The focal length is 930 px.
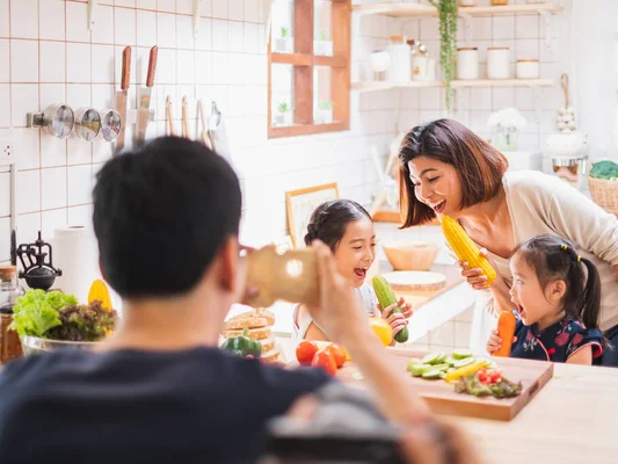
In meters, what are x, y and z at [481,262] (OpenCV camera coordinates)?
(0.51, 0.09, 2.73)

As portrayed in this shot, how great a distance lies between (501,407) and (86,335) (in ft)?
2.94

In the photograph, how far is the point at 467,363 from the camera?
6.56 feet

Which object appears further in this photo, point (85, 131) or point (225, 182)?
point (85, 131)

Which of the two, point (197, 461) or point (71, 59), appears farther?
point (71, 59)

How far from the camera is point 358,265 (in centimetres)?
276

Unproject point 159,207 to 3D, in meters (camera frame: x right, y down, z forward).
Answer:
(-0.15, -0.03, 0.95)

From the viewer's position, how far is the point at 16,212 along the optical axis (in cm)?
254

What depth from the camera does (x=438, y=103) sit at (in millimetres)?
5230

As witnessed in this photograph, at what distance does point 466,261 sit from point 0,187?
132cm

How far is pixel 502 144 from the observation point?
16.2 feet

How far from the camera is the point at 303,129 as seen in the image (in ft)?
13.8

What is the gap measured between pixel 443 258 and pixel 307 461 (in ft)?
12.4

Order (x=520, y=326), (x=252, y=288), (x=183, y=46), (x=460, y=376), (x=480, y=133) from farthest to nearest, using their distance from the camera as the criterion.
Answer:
(x=480, y=133) → (x=183, y=46) → (x=520, y=326) → (x=460, y=376) → (x=252, y=288)

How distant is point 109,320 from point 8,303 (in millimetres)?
414

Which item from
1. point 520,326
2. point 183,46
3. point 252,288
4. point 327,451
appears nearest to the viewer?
point 327,451

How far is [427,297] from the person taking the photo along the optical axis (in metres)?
3.74

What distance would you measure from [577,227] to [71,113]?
1.47 meters

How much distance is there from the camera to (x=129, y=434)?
0.84 metres

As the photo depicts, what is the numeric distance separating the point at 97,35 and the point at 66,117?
31 centimetres

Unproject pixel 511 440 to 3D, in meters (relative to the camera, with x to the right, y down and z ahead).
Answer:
(0.36, 0.37, 1.65)

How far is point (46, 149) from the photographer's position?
2.64m

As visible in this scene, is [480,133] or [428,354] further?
[480,133]
